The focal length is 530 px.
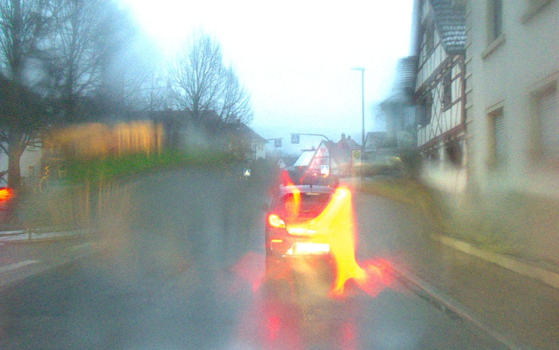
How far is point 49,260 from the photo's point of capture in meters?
9.97

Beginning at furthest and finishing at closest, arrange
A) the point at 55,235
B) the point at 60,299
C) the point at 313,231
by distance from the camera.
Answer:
the point at 55,235, the point at 313,231, the point at 60,299

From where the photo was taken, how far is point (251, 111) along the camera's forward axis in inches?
1559

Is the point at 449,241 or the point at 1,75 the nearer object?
the point at 449,241

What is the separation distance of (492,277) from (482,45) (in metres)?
6.53

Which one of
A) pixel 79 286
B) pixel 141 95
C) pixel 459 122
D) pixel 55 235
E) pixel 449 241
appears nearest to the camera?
pixel 79 286

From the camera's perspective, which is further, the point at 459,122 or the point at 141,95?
the point at 141,95

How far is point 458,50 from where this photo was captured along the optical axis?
14574 mm

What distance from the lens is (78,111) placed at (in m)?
19.7

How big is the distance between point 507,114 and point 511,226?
3140 millimetres

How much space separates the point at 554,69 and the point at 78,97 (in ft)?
51.2

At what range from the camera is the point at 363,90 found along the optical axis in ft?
76.8

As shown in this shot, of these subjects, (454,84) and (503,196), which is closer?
(503,196)

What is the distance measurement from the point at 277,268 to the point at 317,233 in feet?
2.75

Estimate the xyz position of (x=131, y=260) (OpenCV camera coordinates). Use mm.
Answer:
(-2794, 1552, 10194)

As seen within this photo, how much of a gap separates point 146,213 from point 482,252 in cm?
1299

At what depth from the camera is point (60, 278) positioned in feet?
27.5

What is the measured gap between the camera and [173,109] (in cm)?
2717

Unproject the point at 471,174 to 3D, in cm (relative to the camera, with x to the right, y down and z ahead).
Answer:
(496, -2, 1360)

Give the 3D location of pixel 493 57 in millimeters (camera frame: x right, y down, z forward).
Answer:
(4791, -2515, 11786)

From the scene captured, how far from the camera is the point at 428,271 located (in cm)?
906

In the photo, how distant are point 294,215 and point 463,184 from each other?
28.1 feet

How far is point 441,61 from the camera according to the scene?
1768cm
